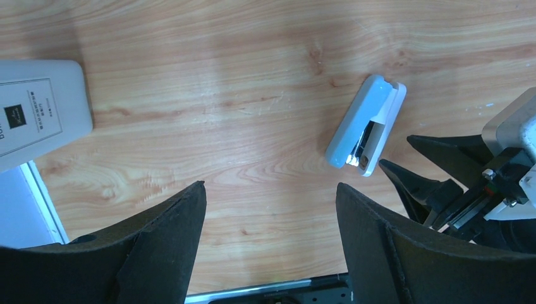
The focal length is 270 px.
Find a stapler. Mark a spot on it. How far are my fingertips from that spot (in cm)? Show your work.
Where the fingertips would meet: at (270, 186), depth ≈ 14.9 cm
Stapler: at (356, 145), depth ≈ 29.5 cm
Ahead = object depth − fingertip depth = 29.5 − 14.9 = 14.6 cm
Right of the fingertips ≈ 9.1 cm
Down from the fingertips ≈ -2.7 cm
Distance = √(ahead² + right² + down²) = √(14.6² + 9.1² + (-2.7)²) = 17.4 cm
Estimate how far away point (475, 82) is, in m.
0.302
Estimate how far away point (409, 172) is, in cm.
24.6
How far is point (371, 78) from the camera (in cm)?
27.6
